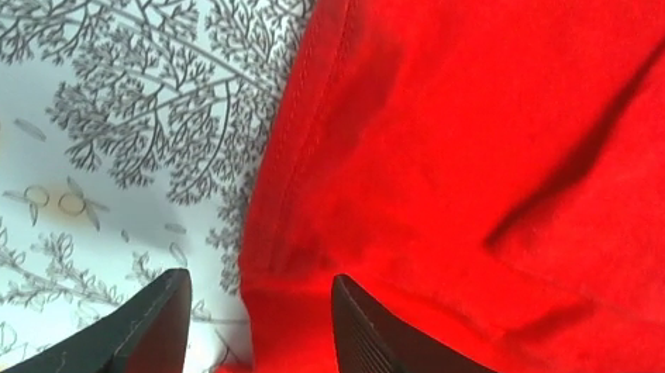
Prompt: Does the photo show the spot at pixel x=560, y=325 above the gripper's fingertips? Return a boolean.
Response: False

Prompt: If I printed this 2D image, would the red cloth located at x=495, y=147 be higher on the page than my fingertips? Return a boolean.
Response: True

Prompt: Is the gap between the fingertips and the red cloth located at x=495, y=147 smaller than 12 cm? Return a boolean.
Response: True

